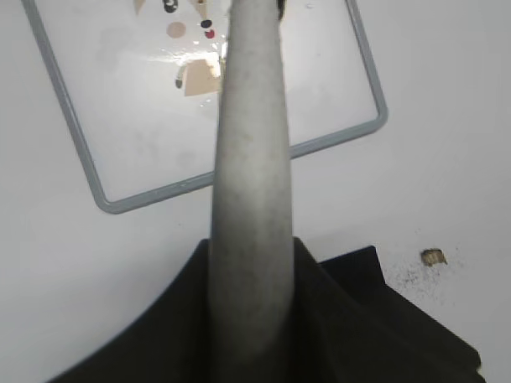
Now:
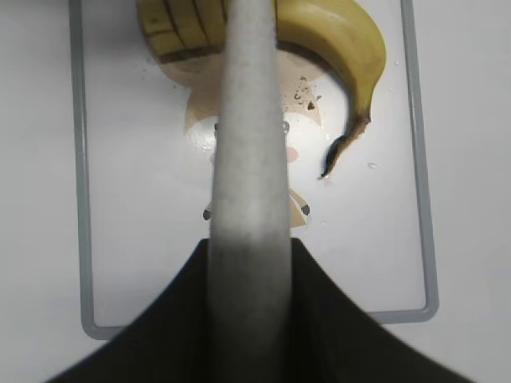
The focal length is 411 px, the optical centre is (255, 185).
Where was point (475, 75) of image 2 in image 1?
out of view
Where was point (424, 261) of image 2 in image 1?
[370, 79]
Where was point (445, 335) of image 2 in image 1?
[398, 137]
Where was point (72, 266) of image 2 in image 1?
[71, 159]
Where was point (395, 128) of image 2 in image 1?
out of view
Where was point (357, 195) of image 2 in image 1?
[303, 36]
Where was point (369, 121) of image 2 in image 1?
out of view
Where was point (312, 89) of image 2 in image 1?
out of view
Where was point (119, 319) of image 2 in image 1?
[128, 192]
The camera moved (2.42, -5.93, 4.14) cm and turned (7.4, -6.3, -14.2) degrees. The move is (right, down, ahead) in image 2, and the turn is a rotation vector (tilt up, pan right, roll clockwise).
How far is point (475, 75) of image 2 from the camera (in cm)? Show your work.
Same point in image 1: out of view, so can't triangulate
Depth by eye ~ 26.7 cm
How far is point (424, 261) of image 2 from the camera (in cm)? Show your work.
Same point in image 1: (370, 79)
Lens distortion: small
With the camera's turn undone = (370, 79) rotated by (-7.4, 6.3, 14.2) degrees = (434, 168)
Shift in y = 168 - 261 = -93 px
Pixels from centre = 168 - 185 = -17 px
Depth = (focal length * move down - pixels from centre * move ahead) / shift = (411 * (-5.93) - (-17) * 4.14) / (-93) = (-2437.23 - (-70.38)) / (-93) = -2366.85 / (-93) = 25.4 cm
